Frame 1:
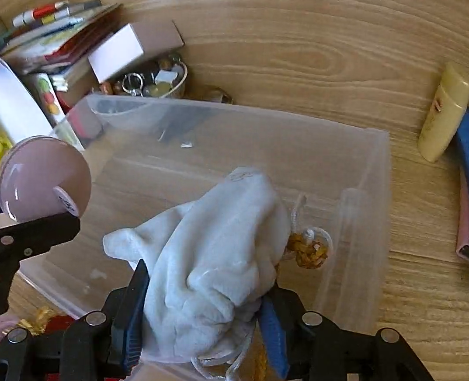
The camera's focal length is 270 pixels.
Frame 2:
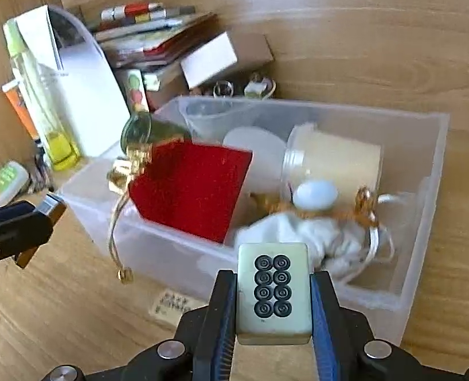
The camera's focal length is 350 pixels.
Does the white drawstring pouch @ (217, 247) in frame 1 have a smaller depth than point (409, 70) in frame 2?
Yes
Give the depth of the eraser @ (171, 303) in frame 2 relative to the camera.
Approx. 235 mm
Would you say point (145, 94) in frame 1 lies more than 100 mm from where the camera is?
Yes
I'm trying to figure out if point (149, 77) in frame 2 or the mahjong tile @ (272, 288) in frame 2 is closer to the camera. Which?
The mahjong tile @ (272, 288) in frame 2
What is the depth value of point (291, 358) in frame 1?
Approx. 65 mm
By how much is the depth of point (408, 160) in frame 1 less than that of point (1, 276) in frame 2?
74 mm
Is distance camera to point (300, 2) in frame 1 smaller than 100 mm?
No
